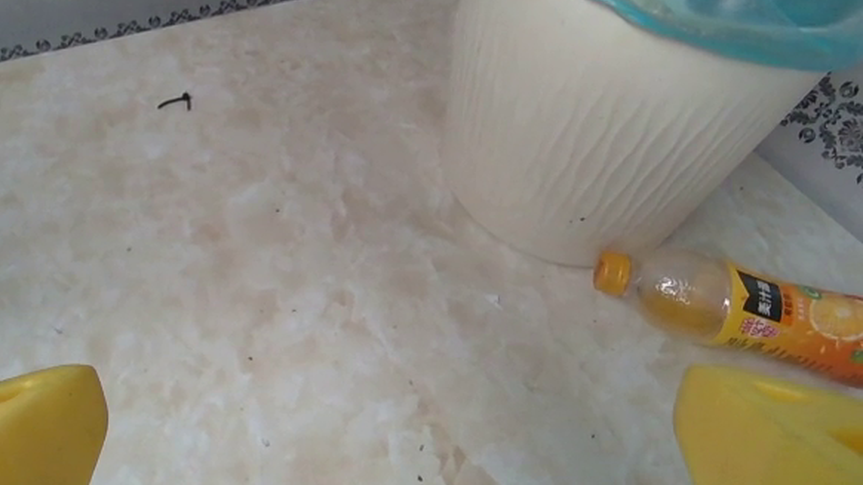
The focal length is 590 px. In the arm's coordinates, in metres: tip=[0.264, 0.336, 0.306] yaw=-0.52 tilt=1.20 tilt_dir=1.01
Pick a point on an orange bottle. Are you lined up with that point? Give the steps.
Orange bottle: pixel (712, 301)
Going straight down, the gripper lands: below the picture
Offset right in the picture ~ 0.245 m
Offset up in the picture ~ 0.166 m
Picture right, in the arm's axes = (cos(yaw), sin(yaw)) = (cos(-0.52), sin(-0.52)) = (0.868, -0.497)
Picture up, in the arm's axes = (-sin(yaw), cos(yaw)) = (0.497, 0.868)
Move = offset right * picture right + offset up * picture up = 0.245 * (0.868, -0.497) + 0.166 * (0.497, 0.868) = (0.295, 0.022) m
New position = tip + move = (0.264, 0.336) + (0.295, 0.022) = (0.559, 0.358) m
Length of the move = sqrt(0.295**2 + 0.022**2) = 0.296 m
Lined up (within 0.02 m)? 0.296 >= 0.02, so no
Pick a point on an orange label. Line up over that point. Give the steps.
Orange label: pixel (808, 327)
Going straight down, the gripper lands: below the picture
Offset right in the picture ~ 0.306 m
Offset up in the picture ~ 0.148 m
Picture right, in the arm's axes = (cos(yaw), sin(yaw)) = (cos(-0.52), sin(-0.52)) = (0.868, -0.497)
Picture up, in the arm's axes = (-sin(yaw), cos(yaw)) = (0.497, 0.868)
Move = offset right * picture right + offset up * picture up = 0.306 * (0.868, -0.497) + 0.148 * (0.497, 0.868) = (0.339, -0.024) m
New position = tip + move = (0.264, 0.336) + (0.339, -0.024) = (0.603, 0.312) m
Length of the move = sqrt(0.339**2 + (-0.024)**2) = 0.340 m
Lined up before moving (within 0.02 m)? 0.340 >= 0.02, so no
